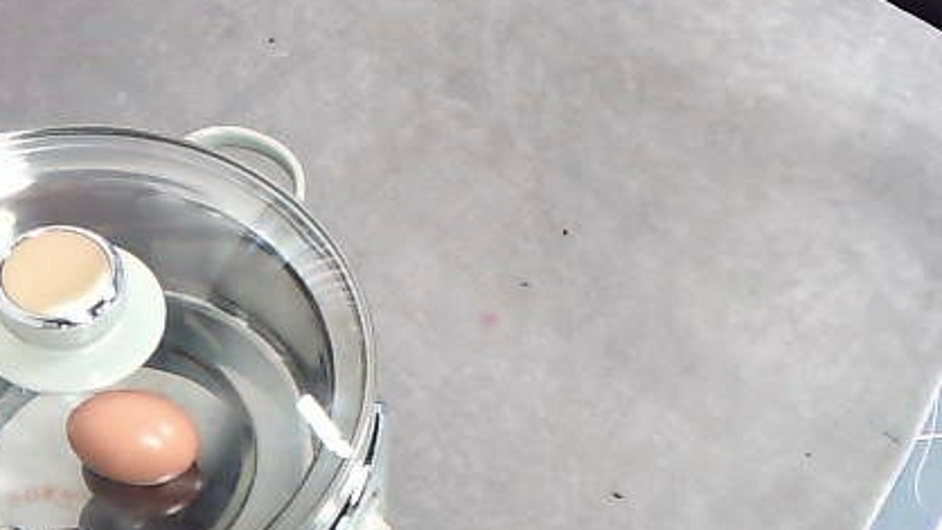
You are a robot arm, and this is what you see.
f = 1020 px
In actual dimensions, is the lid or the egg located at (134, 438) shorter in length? The egg.
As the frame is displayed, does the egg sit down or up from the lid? Down.
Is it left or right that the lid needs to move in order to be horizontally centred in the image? Right.
